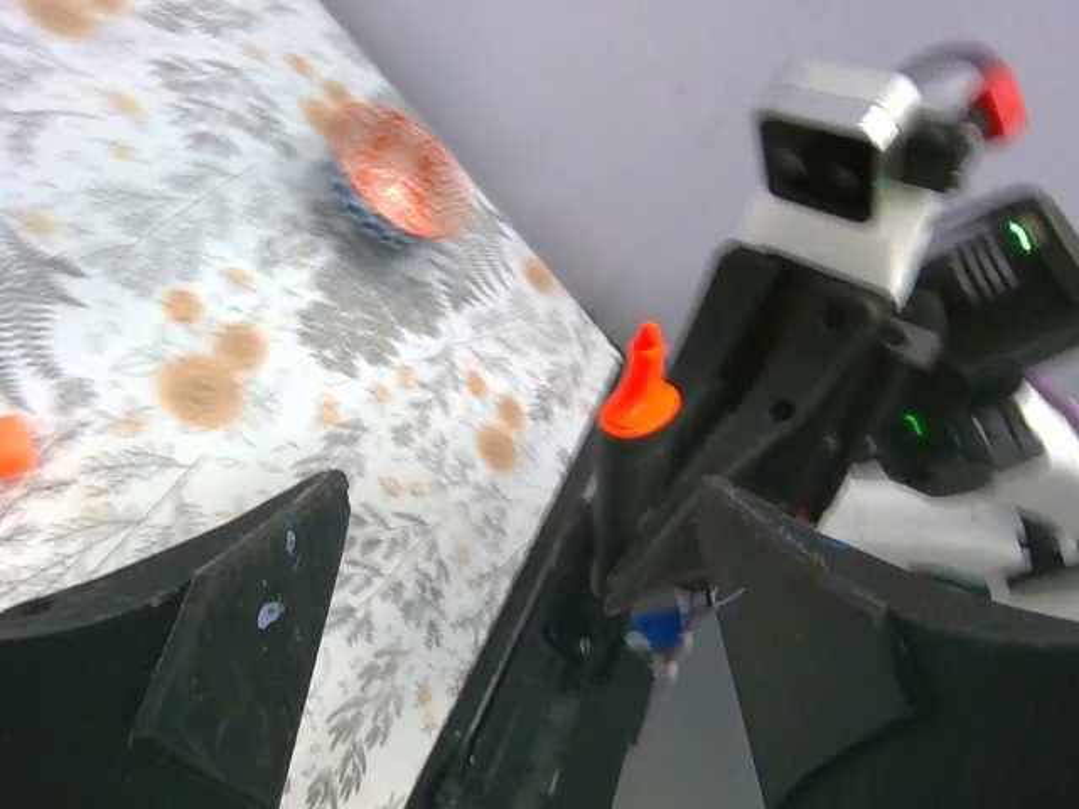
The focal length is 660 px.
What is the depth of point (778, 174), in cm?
22.2
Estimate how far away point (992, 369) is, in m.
0.254
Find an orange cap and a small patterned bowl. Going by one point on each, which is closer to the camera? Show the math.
Orange cap: pixel (643, 405), depth ≈ 17.1 cm
Small patterned bowl: pixel (402, 189), depth ≈ 53.2 cm
Compare the depths: 17.1 < 53.2
Answer: orange cap
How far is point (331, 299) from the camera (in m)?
0.466
